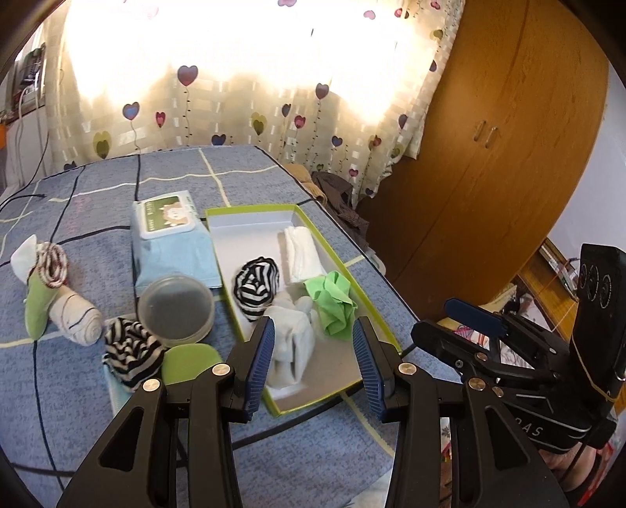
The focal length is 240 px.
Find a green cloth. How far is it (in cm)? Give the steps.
Pixel: (329, 292)
Endpoints: (324, 275), (348, 340)
Size in the image = √((348 - 324)² + (340 - 275)²) = 69 px
Actual size ≈ 8.1 cm
Distance from the camera = focal length · actual size / size in the image = 240 · 8.1 / 69 = 28.2 cm
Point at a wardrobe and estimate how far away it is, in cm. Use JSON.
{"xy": [459, 217], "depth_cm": 81.5}
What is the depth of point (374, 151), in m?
0.906
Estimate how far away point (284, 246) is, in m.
0.360
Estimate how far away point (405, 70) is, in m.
0.644
